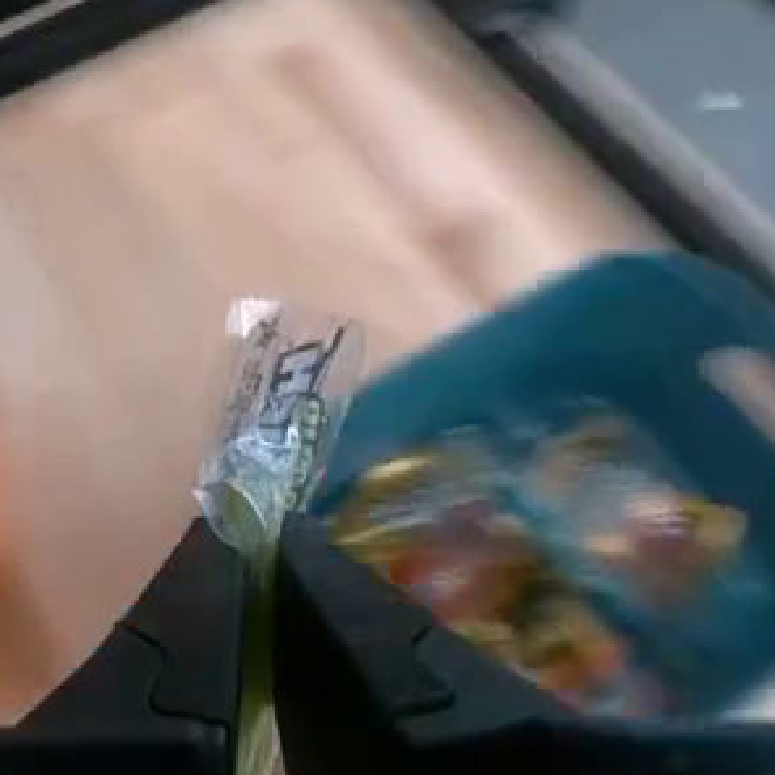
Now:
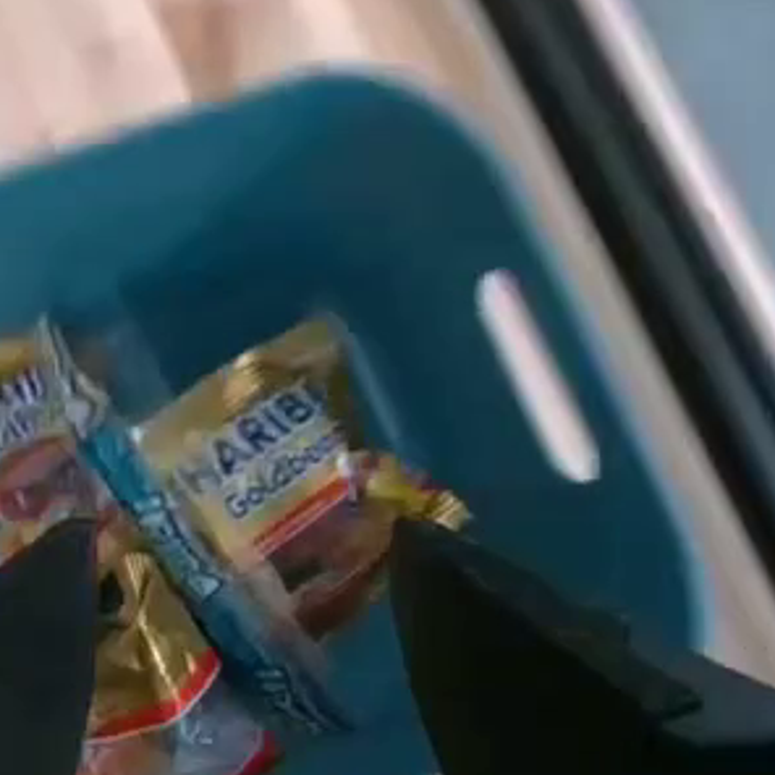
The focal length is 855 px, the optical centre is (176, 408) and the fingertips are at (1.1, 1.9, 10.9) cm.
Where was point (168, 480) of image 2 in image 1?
[557, 515]
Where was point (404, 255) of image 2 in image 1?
[645, 356]
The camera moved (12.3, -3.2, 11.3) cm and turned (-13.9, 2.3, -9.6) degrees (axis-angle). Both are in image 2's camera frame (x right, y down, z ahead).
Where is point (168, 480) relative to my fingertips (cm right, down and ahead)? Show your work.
Same point in image 1: (557, 515)
Lens distortion: small
With the camera's turn undone = (557, 515) rotated by (13.9, -2.3, 9.6) degrees = (508, 365)
Disparity in x = 508 − 168 = 340 px
Pixels from centre = 508 − 176 = 332 px
Depth = (focal length × move right − pixels from centre × move ahead) / disparity = (855 × 12.3 − 332 × 11.3) / 340 = (10516.5 − 3751.6) / 340 = 6764.9 / 340 = 19.9 cm
Right of the camera = (x − centre x) × depth / focal length = (168 − 176) × 19.9 / 855 = -0.2 cm
Down from the camera = (y − centre y) × depth / focal length = (480 − 408) × 19.9 / 855 = 1.7 cm
From the fingertips = (right, down, depth) − fingertips = (-0.2, 1.7, 19.9) − (1.1, 1.9, 10.9) = (-1.3, -0.2, 9.0) cm
Would the fingertips close on that exact spot? no
